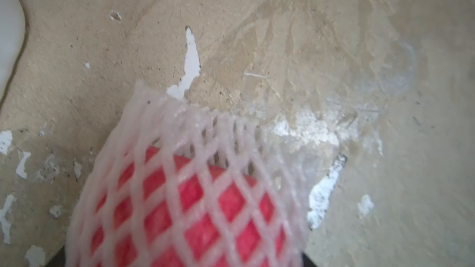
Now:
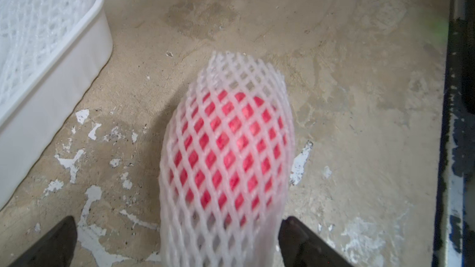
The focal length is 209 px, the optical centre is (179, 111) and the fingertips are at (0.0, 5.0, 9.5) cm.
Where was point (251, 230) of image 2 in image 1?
out of view
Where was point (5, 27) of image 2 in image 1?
out of view
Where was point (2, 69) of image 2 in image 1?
out of view
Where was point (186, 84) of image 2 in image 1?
[143, 72]
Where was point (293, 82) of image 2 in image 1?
[321, 43]
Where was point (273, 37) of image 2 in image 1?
out of view
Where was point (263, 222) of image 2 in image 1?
out of view
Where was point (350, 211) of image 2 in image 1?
[398, 266]
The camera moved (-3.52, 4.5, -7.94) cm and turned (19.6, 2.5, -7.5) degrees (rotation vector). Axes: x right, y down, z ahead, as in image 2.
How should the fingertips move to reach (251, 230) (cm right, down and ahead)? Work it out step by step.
Match in image 1: out of view, so can't triangulate
Depth by eye ≈ 9.6 cm
Right of the camera ≈ 3.3 cm
Down from the camera ≈ 5.2 cm
Offset = (right, down, depth) - fingertips = (3.3, 5.2, 9.6) - (0.0, 5.0, 9.5) = (3.3, 0.2, 0.1) cm
Between the fingers? maybe
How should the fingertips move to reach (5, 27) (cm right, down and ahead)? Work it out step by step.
Match in image 1: out of view, so can't triangulate
Depth by eye ≈ 17.1 cm
Right of the camera ≈ -14.3 cm
Down from the camera ≈ -6.4 cm
Offset = (right, down, depth) - fingertips = (-14.3, -6.4, 17.1) - (0.0, 5.0, 9.5) = (-14.3, -11.4, 7.6) cm
Between the fingers? no
